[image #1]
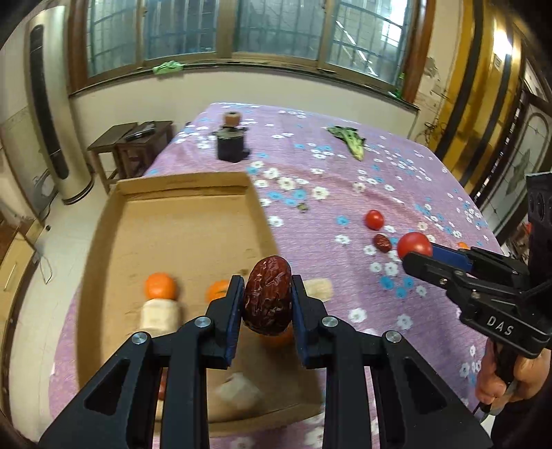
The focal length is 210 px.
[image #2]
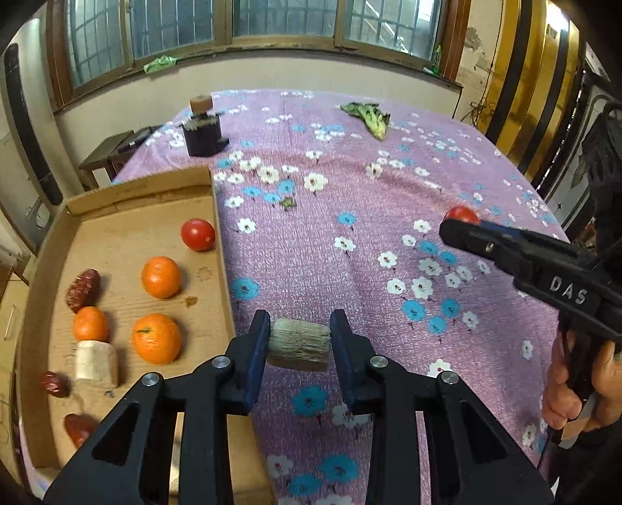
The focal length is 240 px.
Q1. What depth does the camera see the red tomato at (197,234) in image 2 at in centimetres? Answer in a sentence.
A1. As far as I can tell, the red tomato at (197,234) in image 2 is 19 cm from the camera.

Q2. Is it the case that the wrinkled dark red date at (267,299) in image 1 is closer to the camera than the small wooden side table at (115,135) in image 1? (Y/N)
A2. Y

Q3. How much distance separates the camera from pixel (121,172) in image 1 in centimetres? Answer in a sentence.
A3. As far as I can tell, pixel (121,172) in image 1 is 118 cm from the camera.

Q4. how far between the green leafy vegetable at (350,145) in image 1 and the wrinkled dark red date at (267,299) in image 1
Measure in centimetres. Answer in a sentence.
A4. The segment joining the green leafy vegetable at (350,145) in image 1 and the wrinkled dark red date at (267,299) in image 1 has a length of 50 cm.

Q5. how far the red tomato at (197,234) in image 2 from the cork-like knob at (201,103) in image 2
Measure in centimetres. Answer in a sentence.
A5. The cork-like knob at (201,103) in image 2 lies at a distance from the red tomato at (197,234) in image 2 of about 22 cm.

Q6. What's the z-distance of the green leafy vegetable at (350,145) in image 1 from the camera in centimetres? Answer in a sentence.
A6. Along the camera's viewing axis, the green leafy vegetable at (350,145) in image 1 is 49 cm out.

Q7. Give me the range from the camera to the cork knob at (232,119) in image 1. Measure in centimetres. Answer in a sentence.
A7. In camera coordinates, the cork knob at (232,119) in image 1 has a depth of 35 cm.

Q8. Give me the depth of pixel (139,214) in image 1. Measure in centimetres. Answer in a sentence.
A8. The distance between the camera and pixel (139,214) in image 1 comes out to 26 cm.

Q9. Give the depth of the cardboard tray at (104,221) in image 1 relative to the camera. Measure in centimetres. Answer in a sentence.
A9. Along the camera's viewing axis, the cardboard tray at (104,221) in image 1 is 21 cm out.

